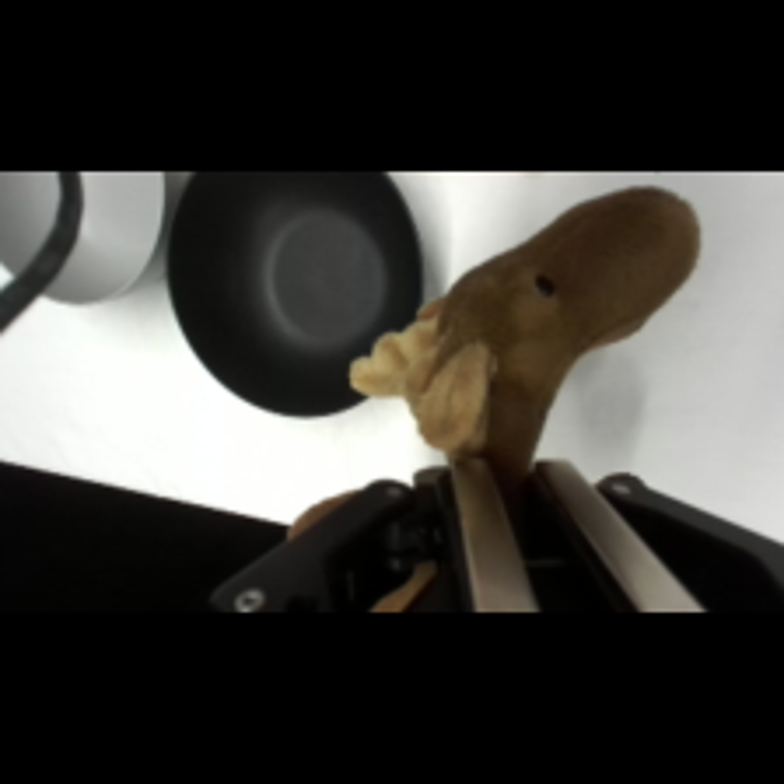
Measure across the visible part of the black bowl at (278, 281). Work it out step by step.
Physical size ≈ 16.7 cm
Edges: (173, 294), (421, 294)
Size in pixels = 421 - 173 = 248 px
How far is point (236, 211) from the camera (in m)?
0.28
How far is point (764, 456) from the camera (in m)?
0.27
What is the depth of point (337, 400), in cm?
28.7
